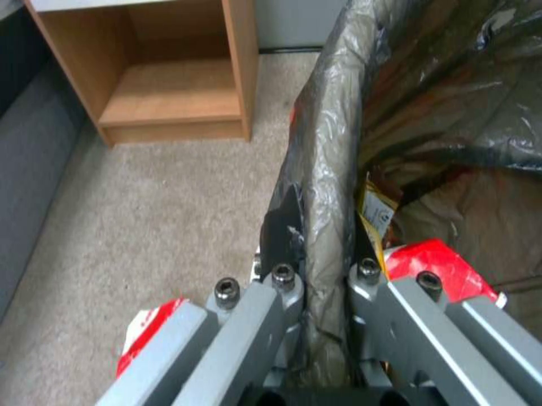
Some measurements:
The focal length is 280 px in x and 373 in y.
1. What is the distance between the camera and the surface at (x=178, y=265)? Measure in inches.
22.7 in or so.
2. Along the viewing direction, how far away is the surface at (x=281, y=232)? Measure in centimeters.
Depth: 11.4 cm.
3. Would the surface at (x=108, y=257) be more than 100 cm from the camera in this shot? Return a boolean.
False
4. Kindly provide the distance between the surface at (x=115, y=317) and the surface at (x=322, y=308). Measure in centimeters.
56.3 cm or so.
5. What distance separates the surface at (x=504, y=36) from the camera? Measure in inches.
The depth is 6.6 in.
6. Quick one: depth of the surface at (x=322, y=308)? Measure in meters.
About 0.088 m from the camera.
